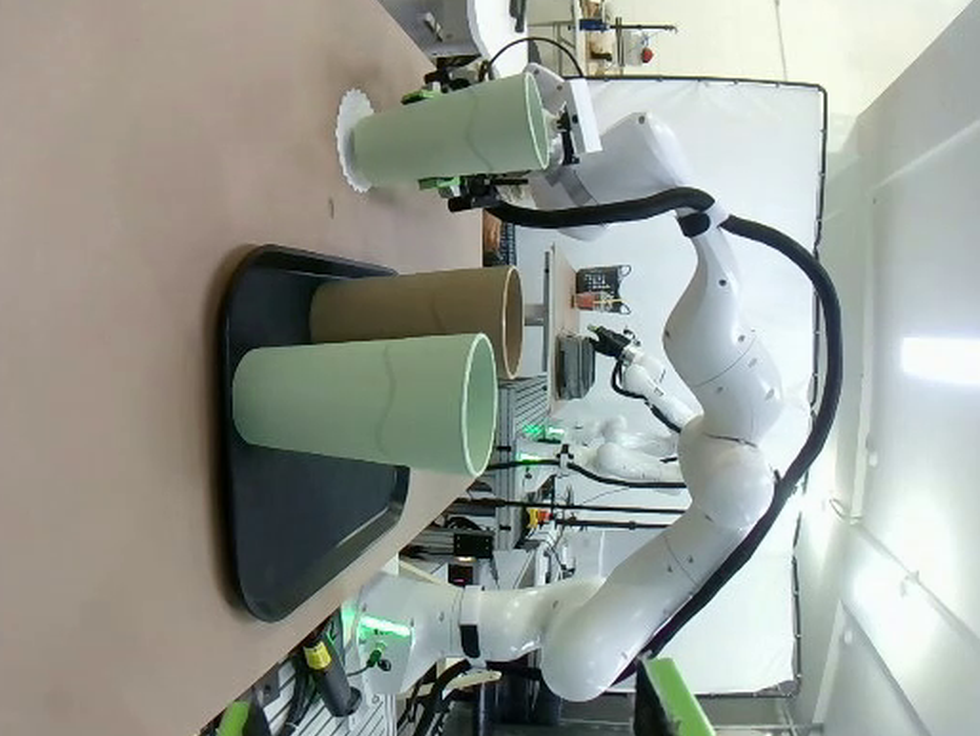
Operator: Could you tell me how long the pale green tapered matte tumbler at (410,403) is in the real world?
Robot: Approximately 16.3 centimeters.
Operator: Grasp planning: width of the pale green tapered matte tumbler at (410,403)?
Robot: Approximately 6.8 centimeters.
Operator: Camera distance of the pale green tapered matte tumbler at (410,403)?
Robot: Close to 37.0 centimeters.
